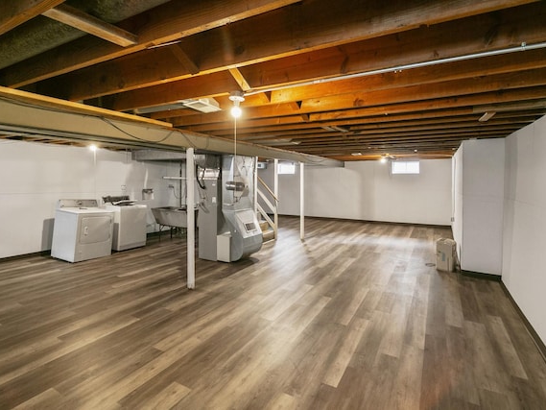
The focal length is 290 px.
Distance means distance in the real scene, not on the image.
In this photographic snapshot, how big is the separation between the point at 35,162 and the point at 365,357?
6.37m

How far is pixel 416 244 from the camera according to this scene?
671cm

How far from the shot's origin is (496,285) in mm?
4131

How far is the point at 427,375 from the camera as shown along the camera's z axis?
221 centimetres

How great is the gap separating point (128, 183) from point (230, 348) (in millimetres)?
5795

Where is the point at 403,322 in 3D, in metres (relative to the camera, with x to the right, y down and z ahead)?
(1.37, 1.23, 3.06)

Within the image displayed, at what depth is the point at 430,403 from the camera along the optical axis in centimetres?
193

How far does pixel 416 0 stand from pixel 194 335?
2940 millimetres

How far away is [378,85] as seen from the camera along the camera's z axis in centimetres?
209

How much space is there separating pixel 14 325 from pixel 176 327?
1622 mm

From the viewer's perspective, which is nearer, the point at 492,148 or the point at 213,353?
the point at 213,353

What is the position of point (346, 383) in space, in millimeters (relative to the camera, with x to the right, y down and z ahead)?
(538, 1299, 2128)

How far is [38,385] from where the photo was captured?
2.09 m

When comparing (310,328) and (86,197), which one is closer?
(310,328)

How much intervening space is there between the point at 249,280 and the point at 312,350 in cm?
190

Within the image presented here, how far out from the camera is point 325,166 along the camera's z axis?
10.1 m

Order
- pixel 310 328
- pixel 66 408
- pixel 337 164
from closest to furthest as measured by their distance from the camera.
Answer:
pixel 66 408
pixel 310 328
pixel 337 164

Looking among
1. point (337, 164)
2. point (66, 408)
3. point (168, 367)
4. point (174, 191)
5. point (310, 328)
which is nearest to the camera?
point (66, 408)

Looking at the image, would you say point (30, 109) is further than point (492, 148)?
No

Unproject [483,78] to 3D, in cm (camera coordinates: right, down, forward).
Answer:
(152, -92, 212)

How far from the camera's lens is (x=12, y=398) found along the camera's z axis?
1957mm

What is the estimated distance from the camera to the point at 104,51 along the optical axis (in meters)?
1.62

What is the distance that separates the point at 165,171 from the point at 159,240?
2001mm
